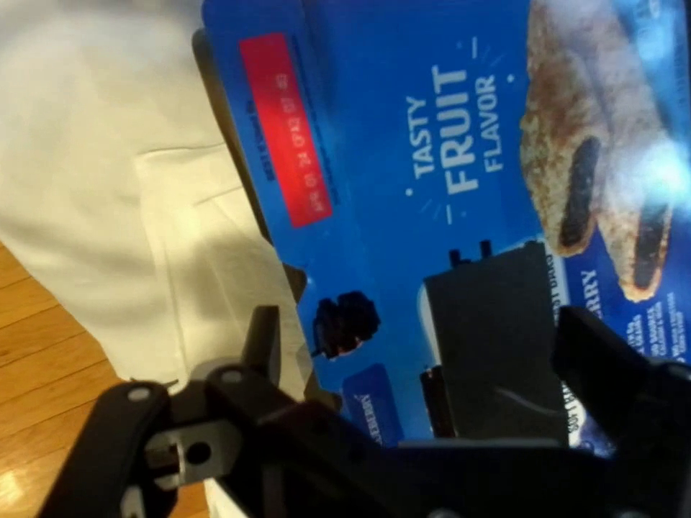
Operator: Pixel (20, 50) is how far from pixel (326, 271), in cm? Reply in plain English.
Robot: Straight line: 12.0 centimetres.
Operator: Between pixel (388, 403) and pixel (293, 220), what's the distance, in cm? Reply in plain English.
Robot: That's roughly 7.2 centimetres.
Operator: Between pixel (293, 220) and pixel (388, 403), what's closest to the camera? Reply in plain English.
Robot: Pixel (293, 220) is closer to the camera.
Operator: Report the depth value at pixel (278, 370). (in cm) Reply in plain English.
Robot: Roughly 14.8 centimetres from the viewpoint.
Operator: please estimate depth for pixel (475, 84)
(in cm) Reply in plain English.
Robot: Pixel (475, 84) sits about 16.9 centimetres away.
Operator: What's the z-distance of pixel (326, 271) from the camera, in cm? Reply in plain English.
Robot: 16.1 centimetres, roughly.
